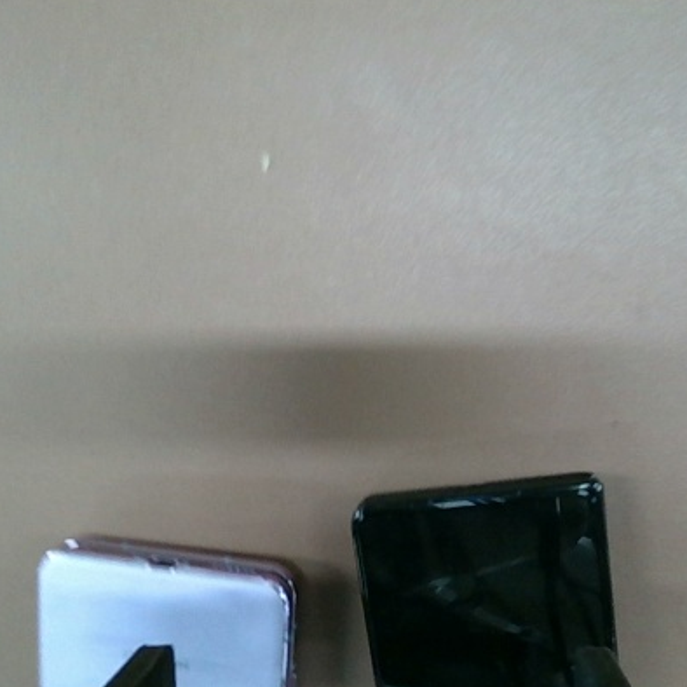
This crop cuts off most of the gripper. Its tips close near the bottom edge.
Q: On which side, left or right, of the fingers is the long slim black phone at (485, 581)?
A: right
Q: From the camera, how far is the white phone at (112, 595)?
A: 19.3 cm
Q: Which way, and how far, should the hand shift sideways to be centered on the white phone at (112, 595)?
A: left 7.7 cm
